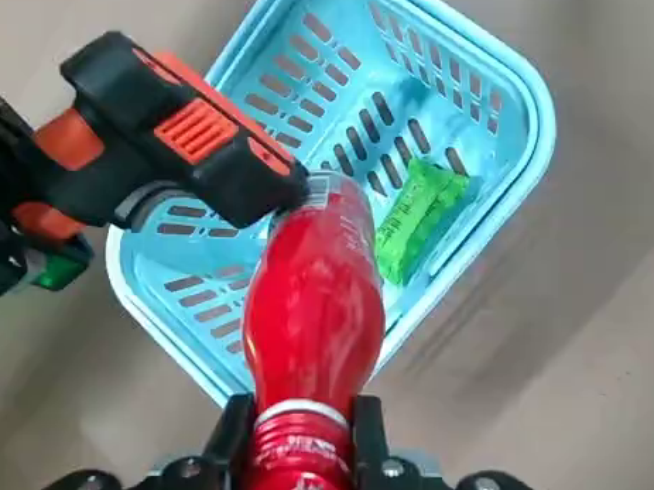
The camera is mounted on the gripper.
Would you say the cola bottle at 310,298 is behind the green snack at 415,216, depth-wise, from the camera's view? no
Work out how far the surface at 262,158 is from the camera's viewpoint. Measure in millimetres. 205 millimetres
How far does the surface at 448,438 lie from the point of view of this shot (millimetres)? 538 millimetres
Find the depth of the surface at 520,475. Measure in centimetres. 52 centimetres
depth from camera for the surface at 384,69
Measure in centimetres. 54 centimetres
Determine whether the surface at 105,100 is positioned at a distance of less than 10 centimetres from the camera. no
